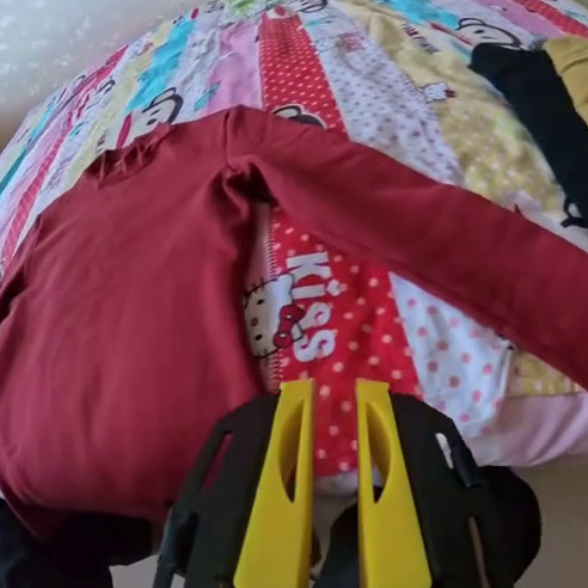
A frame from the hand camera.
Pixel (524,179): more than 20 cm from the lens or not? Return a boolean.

True

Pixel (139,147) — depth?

53.5 cm

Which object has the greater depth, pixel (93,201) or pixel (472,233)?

Pixel (93,201)

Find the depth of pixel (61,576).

29.9 cm

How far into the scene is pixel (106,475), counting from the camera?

28.2 cm

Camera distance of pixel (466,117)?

37.7 cm

